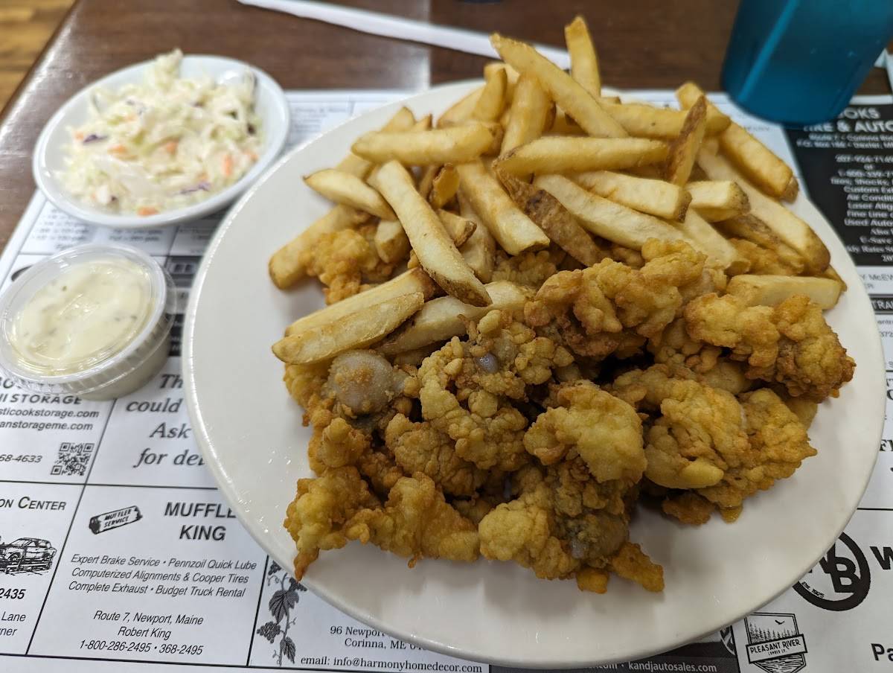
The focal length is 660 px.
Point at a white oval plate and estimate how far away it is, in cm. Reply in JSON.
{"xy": [483, 587], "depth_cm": 20.5}
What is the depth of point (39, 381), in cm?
26.9
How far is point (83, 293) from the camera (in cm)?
29.2
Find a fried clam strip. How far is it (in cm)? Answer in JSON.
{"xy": [714, 436], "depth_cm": 20.2}
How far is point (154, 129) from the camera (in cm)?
35.6
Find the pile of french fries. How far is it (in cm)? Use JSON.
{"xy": [542, 200], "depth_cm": 24.1}
